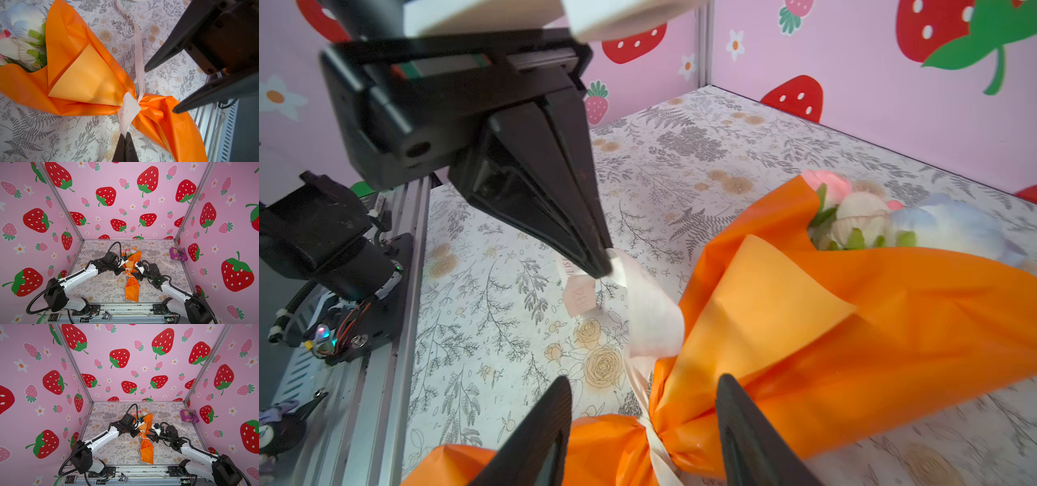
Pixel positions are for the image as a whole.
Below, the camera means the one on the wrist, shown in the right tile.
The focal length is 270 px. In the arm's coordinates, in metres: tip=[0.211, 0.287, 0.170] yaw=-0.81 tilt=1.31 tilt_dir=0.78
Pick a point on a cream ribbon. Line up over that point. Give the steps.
Cream ribbon: pixel (651, 319)
Spot straight below the gripper: (657, 460)
Offset right in the image ≈ 0.003 m
Offset up in the image ≈ 0.033 m
Image right, in the arm's axes = (cos(yaw), sin(yaw)) = (cos(-0.81), sin(-0.81)) = (0.689, -0.724)
Image up, in the arm's axes = (-sin(yaw), cos(yaw)) = (0.724, 0.689)
Move = offset right × image right + offset up × image up = 0.003 × (0.689, -0.724) + 0.033 × (0.724, 0.689) = (0.026, 0.021) m
New position = tip + move = (0.211, 0.287) + (0.026, 0.021) = (0.237, 0.308) m
Distance to move = √(0.026² + 0.021²) = 0.033 m
Lined up before the move (within 0.02 m)? 0.033 ≥ 0.02, so no
